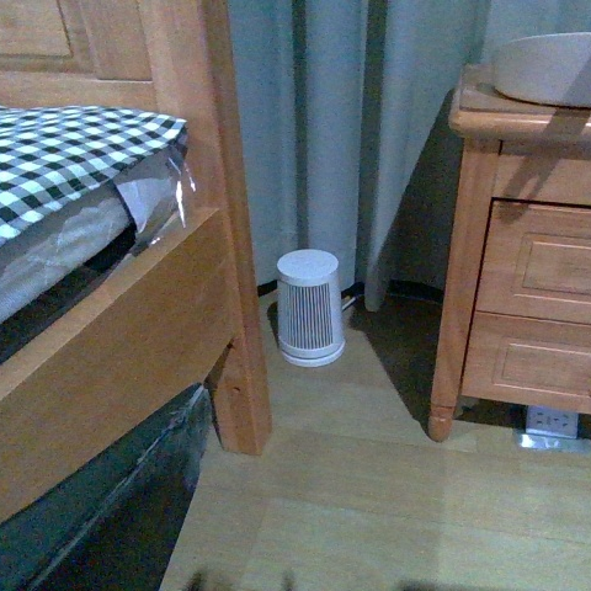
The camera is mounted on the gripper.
the checked pillow at (40,148) left or right of hand = Left.
fingertip plane to the checked pillow at (40,148) = 26.3 cm.
